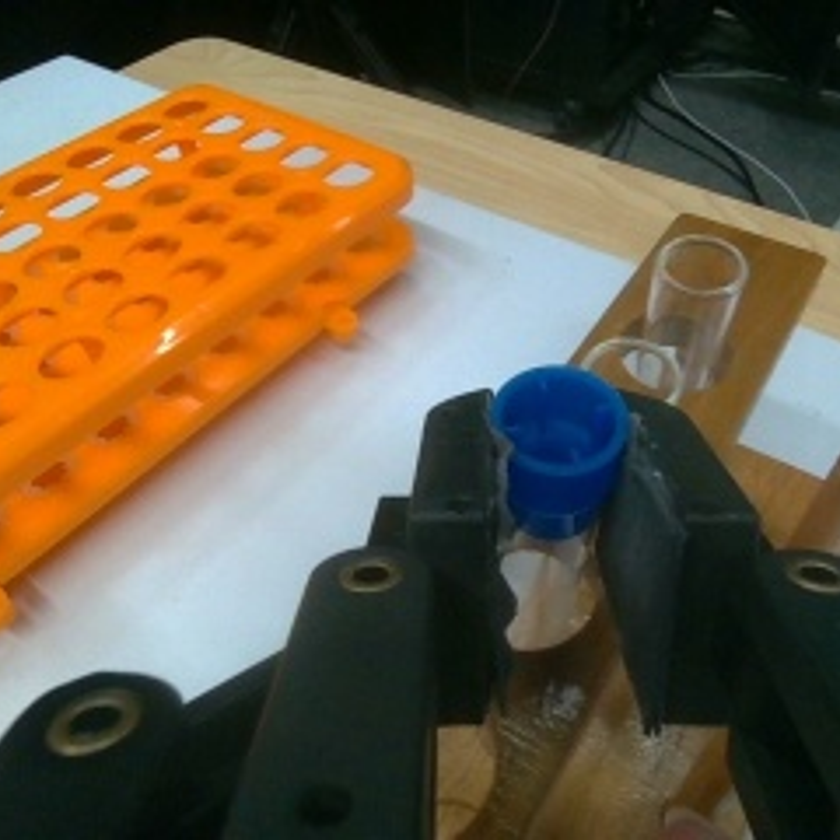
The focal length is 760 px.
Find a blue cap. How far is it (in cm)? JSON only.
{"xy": [561, 418], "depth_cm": 8.6}
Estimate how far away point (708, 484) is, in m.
0.078
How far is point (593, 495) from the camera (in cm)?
8.6
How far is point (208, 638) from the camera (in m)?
0.204
